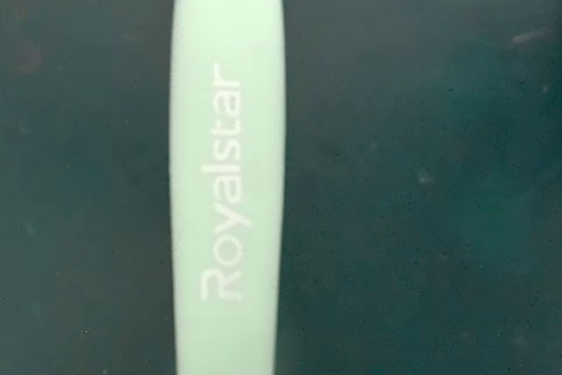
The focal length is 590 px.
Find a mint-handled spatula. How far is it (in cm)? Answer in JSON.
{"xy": [227, 1], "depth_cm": 8.0}
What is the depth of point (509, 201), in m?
0.101
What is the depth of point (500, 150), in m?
0.102
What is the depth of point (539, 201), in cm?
10.0
